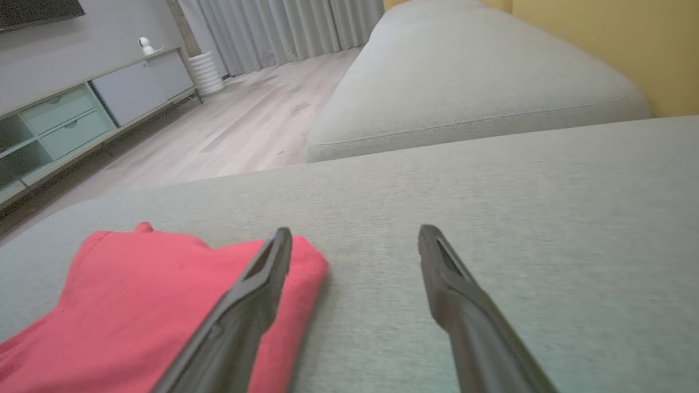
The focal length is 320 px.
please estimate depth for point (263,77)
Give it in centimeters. Looks like 322.0 cm.
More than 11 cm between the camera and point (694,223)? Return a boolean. True
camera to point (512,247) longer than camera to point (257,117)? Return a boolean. False
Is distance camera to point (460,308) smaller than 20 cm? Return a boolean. True
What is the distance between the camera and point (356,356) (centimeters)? I'd estimate 16.0 cm.
